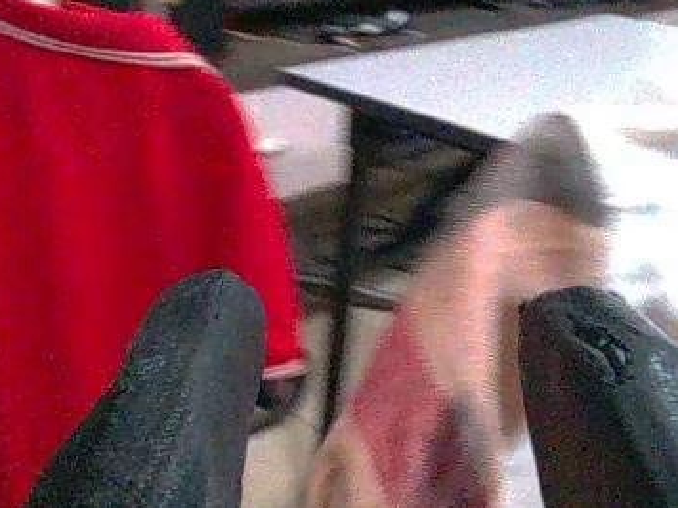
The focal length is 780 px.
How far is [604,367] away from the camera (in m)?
0.076

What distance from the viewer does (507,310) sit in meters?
0.115

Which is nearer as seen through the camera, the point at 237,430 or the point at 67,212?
the point at 237,430

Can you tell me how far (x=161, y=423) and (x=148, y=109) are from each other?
1.737 ft

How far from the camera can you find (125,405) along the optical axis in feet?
0.225

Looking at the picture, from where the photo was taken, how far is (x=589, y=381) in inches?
3.01

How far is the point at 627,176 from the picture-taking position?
0.137 meters

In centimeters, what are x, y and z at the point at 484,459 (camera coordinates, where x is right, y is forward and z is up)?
(2.0, 10.8, -2.9)

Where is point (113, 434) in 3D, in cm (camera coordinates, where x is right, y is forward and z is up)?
(-1.9, 6.5, -1.5)

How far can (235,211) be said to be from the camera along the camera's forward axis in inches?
23.35

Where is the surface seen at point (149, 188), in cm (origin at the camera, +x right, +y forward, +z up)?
(-14.6, 59.4, 5.1)

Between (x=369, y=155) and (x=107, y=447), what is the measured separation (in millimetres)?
753

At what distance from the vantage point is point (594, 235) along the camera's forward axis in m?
0.129

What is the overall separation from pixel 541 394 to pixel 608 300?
0.013 m

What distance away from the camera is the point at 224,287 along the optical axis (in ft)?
0.308

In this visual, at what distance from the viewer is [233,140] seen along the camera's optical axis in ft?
1.887

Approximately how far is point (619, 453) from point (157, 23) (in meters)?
0.536

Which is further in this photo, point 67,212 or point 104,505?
point 67,212
